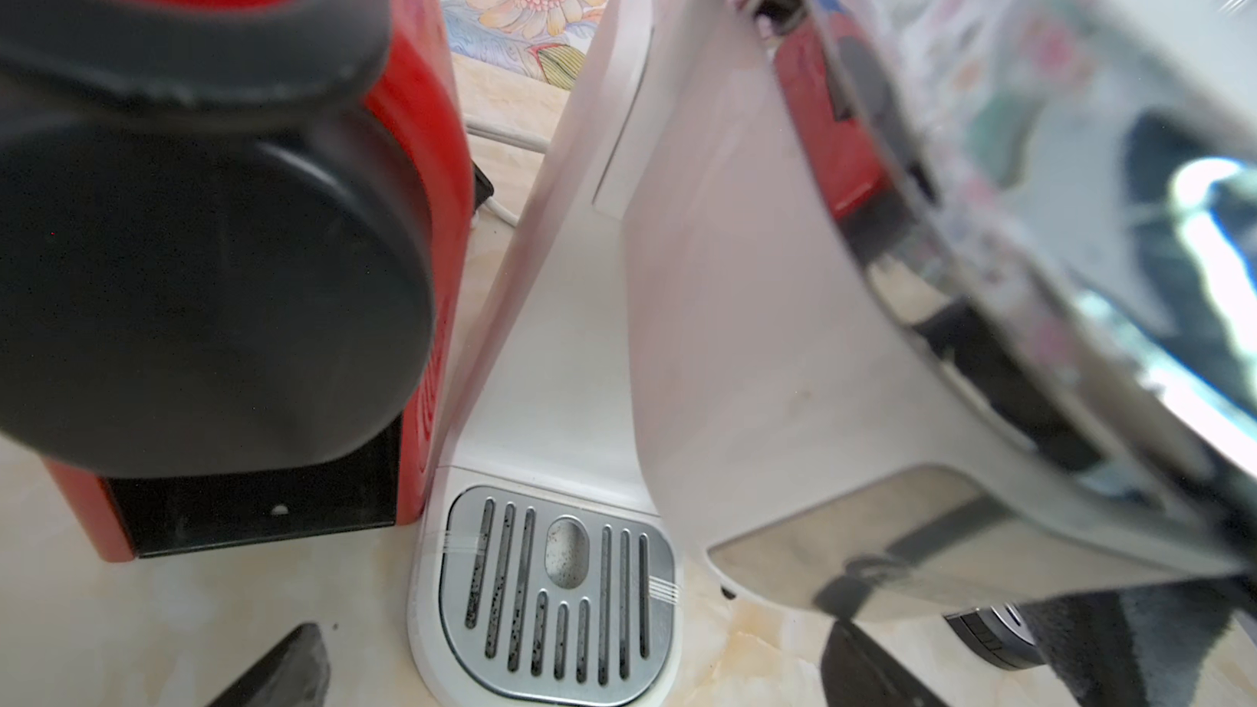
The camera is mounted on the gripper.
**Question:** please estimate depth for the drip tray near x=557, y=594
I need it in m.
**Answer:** The depth is 0.207 meters.

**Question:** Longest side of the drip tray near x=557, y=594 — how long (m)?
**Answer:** Somewhere around 0.099 meters.

